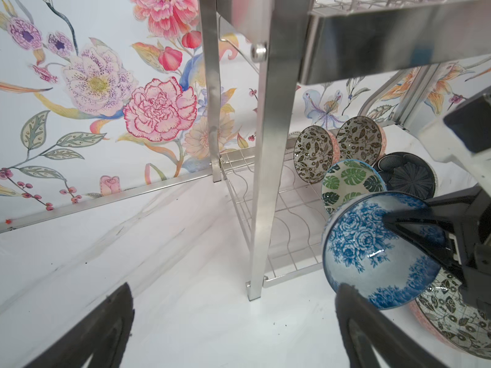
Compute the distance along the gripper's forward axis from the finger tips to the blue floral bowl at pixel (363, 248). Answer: roughly 0.114 m
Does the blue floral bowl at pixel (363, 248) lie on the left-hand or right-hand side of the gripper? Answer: right
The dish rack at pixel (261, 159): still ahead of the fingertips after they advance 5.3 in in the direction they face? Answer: no
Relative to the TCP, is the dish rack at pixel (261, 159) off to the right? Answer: yes
